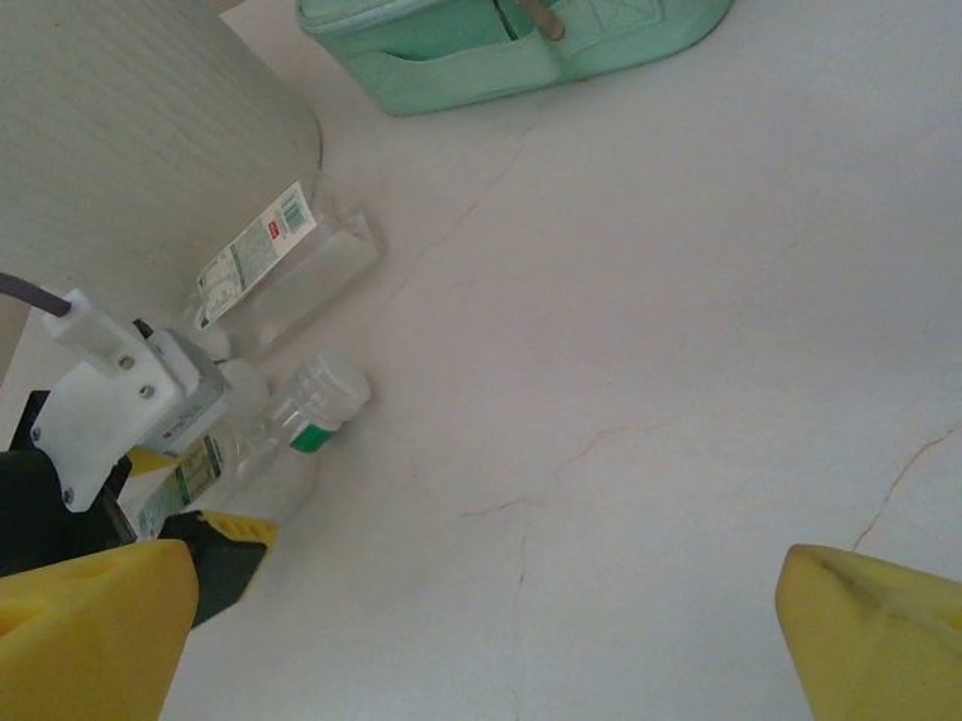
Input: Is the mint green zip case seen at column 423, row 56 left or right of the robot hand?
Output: Hmm, left.
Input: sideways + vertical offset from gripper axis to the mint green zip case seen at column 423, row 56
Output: You'd move 3.7cm left and 7.7cm up.
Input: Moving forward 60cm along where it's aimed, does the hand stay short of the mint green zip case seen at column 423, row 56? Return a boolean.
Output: false
